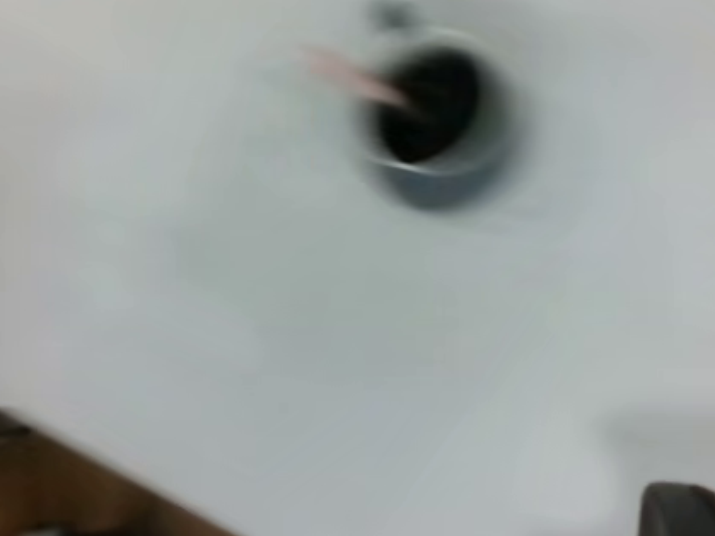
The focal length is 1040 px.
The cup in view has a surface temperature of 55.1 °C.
From the camera, how far is the cup at (434, 111)? Use cm. Tell me briefly.
Maybe 62.0cm.
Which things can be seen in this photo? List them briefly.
A cup, a pinkish stick-like object, a white surface, a dark object at the corner
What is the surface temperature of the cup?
The cup's surface temperature is 55.1 °C.
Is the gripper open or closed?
Can't tell from this view
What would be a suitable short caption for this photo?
Blurry cup on a white surface
